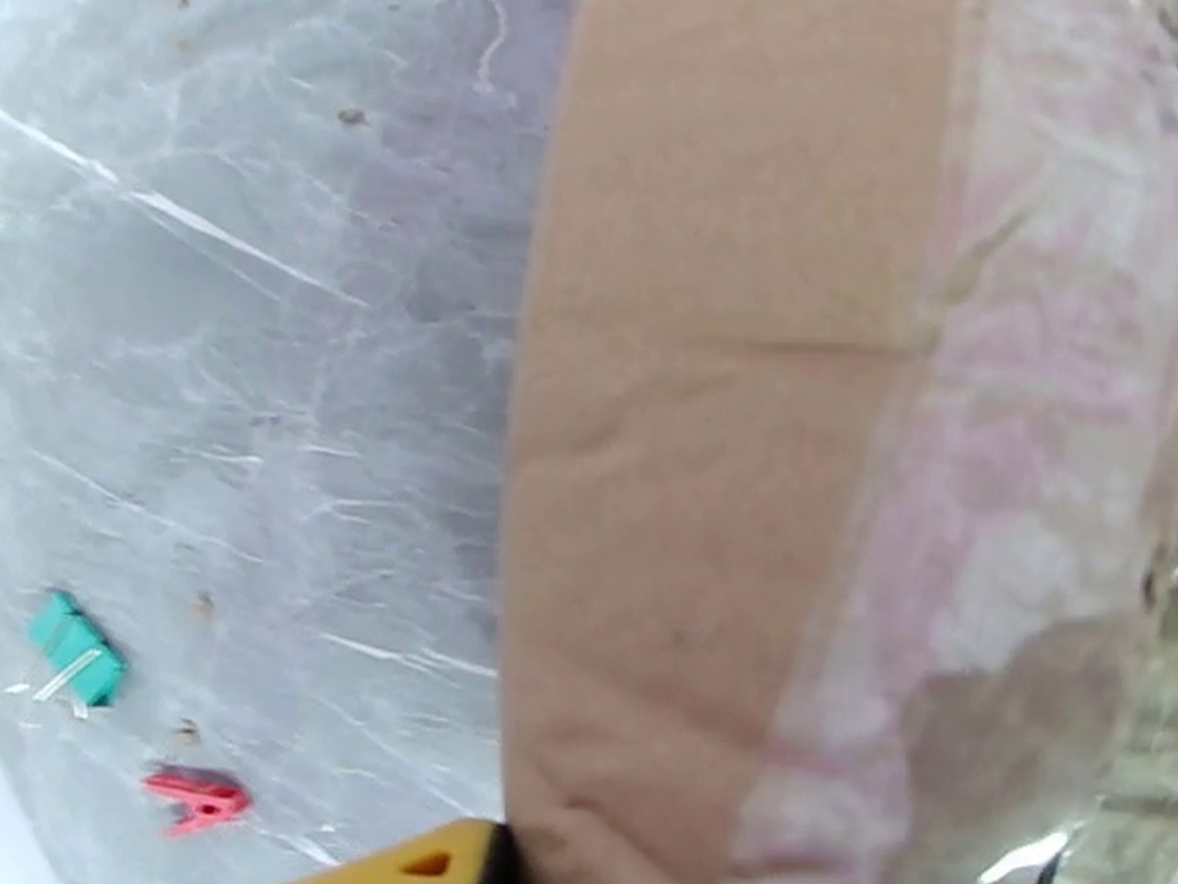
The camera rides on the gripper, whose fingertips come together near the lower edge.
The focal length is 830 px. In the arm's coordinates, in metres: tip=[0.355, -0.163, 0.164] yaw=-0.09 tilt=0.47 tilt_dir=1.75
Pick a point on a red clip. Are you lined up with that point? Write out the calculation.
Red clip: pixel (211, 801)
Where the gripper would land: (725, 591)
Error right in the picture ≈ -0.197 m
Error up in the picture ≈ -0.098 m
Picture right, in the arm's axes = (cos(yaw), sin(yaw)) = (cos(-0.09), sin(-0.09)) = (0.996, -0.090)
Picture up, in the arm's axes = (-sin(yaw), cos(yaw)) = (0.090, 0.996)
Move = error right · picture right + error up · picture up = -0.197 · (0.996, -0.090) + (-0.098) · (0.090, 0.996) = (-0.205, -0.080) m
New position = tip + move = (0.355, -0.163) + (-0.205, -0.080) = (0.150, -0.243) m
Distance to move = √((-0.205)² + (-0.080)²) = 0.220 m
Lined up (within 0.02 m)? 0.220 ≥ 0.02, so no
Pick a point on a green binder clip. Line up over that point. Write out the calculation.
Green binder clip: pixel (71, 639)
Where the gripper would land: (725, 591)
Error right in the picture ≈ -0.271 m
Error up in the picture ≈ -0.041 m
Picture right, in the arm's axes = (cos(yaw), sin(yaw)) = (cos(-0.09), sin(-0.09)) = (0.996, -0.090)
Picture up, in the arm's axes = (-sin(yaw), cos(yaw)) = (0.090, 0.996)
Move = error right · picture right + error up · picture up = -0.271 · (0.996, -0.090) + (-0.041) · (0.090, 0.996) = (-0.274, -0.016) m
New position = tip + move = (0.355, -0.163) + (-0.274, -0.016) = (0.081, -0.179) m
Distance to move = √((-0.274)² + (-0.016)²) = 0.274 m
Already lined up (within 0.02 m)? 0.274 ≥ 0.02, so no
